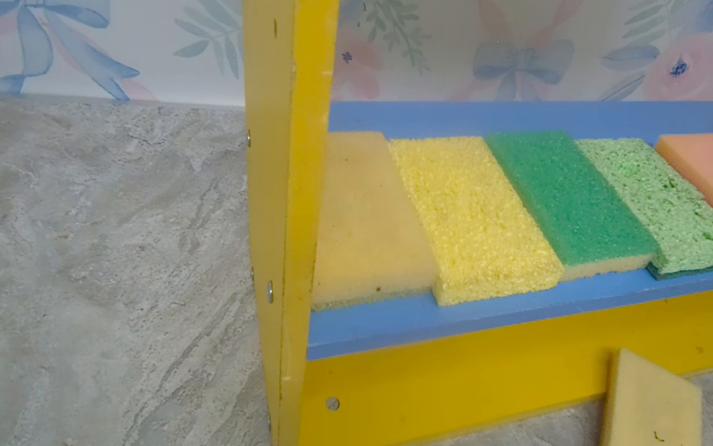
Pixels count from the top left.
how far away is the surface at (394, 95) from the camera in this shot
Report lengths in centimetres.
67.3 cm
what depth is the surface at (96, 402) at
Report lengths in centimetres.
36.2 cm
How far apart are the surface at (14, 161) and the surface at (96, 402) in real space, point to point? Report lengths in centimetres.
27.2 cm
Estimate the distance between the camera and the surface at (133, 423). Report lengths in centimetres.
35.4 cm
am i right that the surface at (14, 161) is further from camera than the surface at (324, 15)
Yes
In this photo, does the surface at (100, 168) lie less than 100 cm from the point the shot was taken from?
Yes
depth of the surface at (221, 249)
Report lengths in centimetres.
46.7 cm
